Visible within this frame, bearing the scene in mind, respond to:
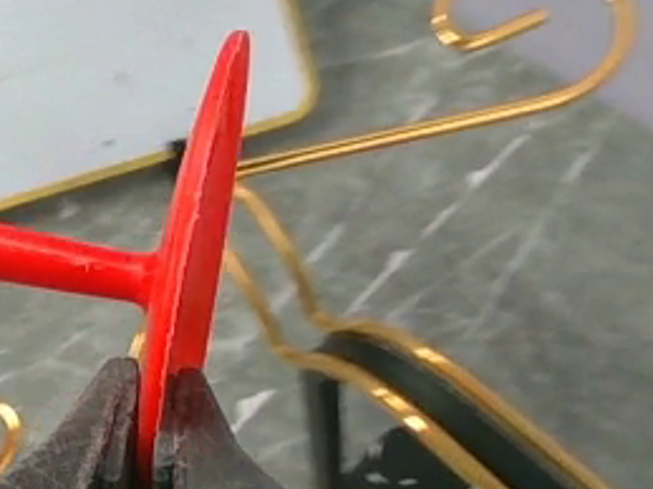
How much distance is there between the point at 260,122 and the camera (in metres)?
0.605

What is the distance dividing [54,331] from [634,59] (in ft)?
1.210

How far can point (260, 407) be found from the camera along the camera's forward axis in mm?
544

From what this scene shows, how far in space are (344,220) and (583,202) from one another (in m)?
0.138

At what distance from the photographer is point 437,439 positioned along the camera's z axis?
0.790ft

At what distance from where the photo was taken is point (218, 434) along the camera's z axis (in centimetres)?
11.1

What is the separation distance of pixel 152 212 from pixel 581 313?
25.6 centimetres

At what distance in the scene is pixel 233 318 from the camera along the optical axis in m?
0.570

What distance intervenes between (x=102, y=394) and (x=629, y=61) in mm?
525

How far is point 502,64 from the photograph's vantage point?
0.650 metres

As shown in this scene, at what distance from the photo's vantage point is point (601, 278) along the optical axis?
57.3 centimetres

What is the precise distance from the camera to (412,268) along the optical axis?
58.1 centimetres

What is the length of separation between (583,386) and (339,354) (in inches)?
12.12

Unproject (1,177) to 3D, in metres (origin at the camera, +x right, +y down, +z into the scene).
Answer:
(-0.197, -0.041, 0.583)

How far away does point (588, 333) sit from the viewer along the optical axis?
21.93 inches

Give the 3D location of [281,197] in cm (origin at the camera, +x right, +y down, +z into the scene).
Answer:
(-2.9, -2.8, 60.9)

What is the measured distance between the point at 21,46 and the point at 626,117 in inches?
14.44

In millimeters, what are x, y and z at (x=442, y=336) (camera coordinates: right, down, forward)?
(62, 51, 560)
